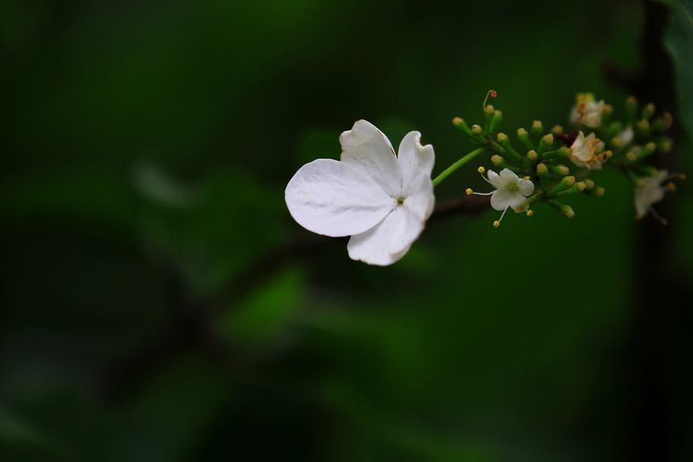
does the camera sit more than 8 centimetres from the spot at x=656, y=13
yes
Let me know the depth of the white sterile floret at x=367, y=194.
16.9 centimetres
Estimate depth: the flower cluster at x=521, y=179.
15.8 centimetres
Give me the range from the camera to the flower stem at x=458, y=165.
15.9 centimetres
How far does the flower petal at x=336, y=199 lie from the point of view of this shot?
16.7 centimetres
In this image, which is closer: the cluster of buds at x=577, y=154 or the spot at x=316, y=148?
the cluster of buds at x=577, y=154
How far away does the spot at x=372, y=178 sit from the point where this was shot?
17.0 centimetres
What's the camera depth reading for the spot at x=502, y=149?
16.4 centimetres
